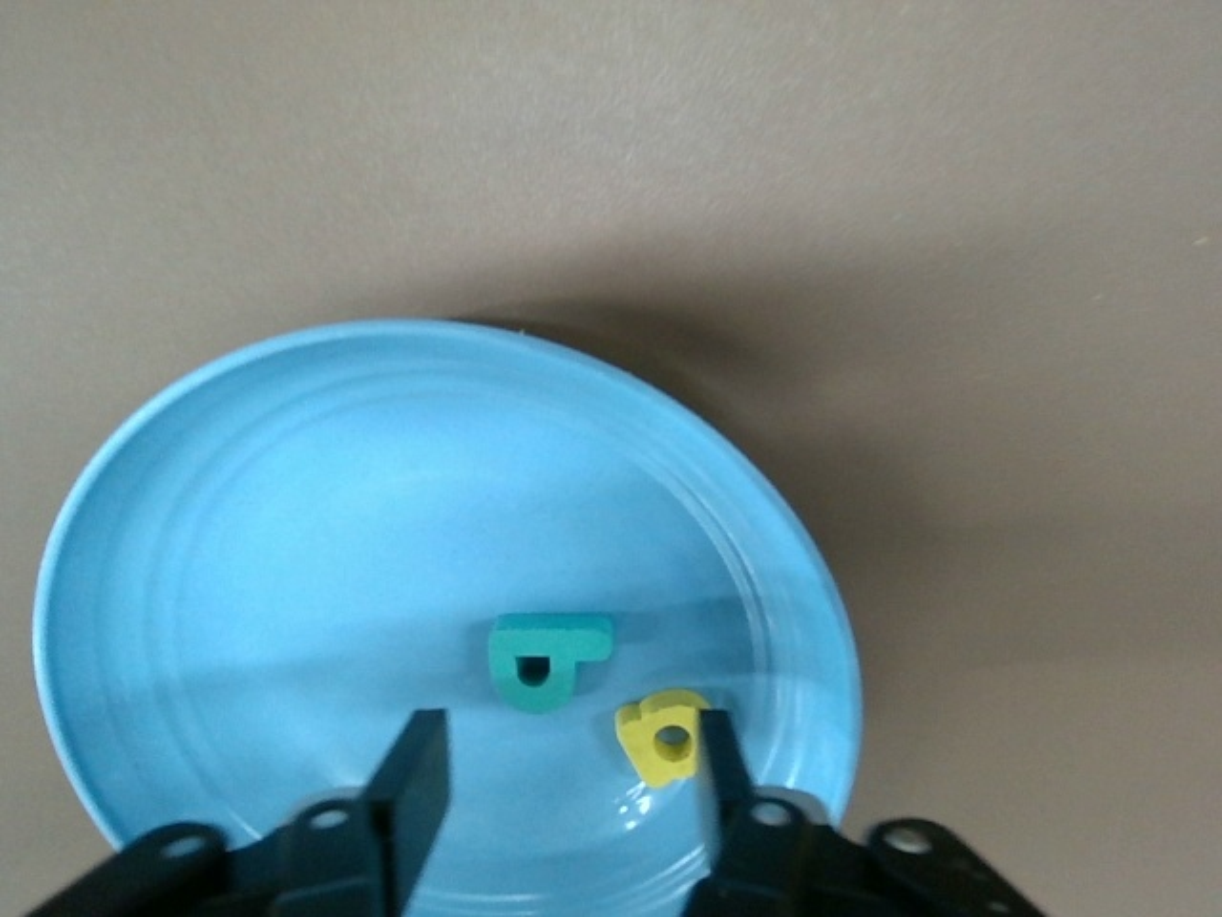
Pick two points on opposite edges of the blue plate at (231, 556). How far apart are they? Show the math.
Physical size: about 18.6 cm
Edge pixels: (33, 618), (846, 618)
Size in pixels = 846 - 33 = 813 px
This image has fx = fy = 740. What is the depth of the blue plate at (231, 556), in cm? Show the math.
Depth = focal length * physical size / size in pixels = 740 * 18.6 / 813 = 16.9 cm
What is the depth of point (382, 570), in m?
0.184
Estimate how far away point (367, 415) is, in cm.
16.9
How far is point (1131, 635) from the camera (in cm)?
18.6
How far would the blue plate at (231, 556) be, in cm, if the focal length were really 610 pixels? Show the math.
Depth = focal length * physical size / size in pixels = 610 * 18.6 / 813 = 14.0 cm
